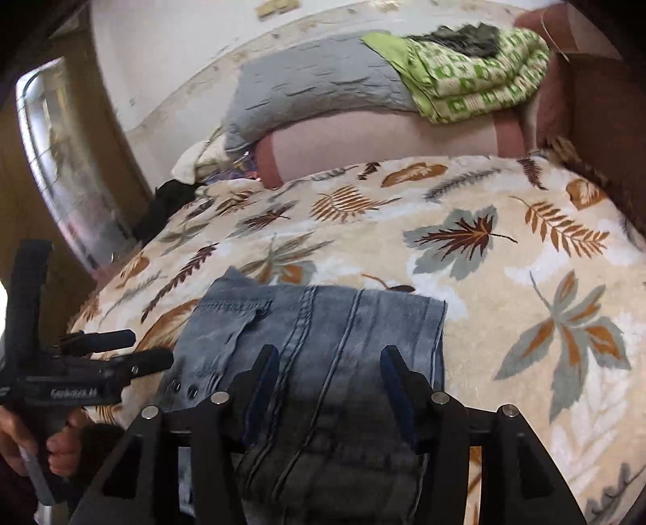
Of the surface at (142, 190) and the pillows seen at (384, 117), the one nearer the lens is the pillows seen at (384, 117).
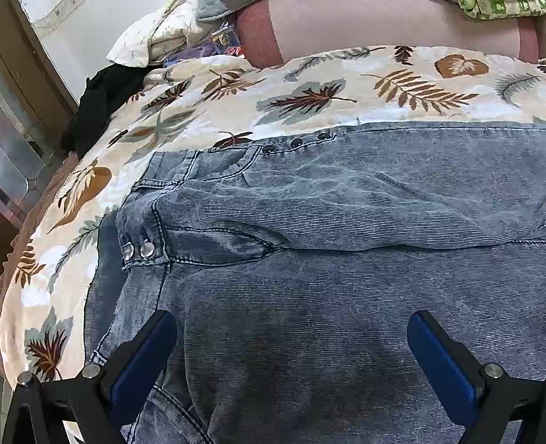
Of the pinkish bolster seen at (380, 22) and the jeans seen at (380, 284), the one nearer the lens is the jeans.
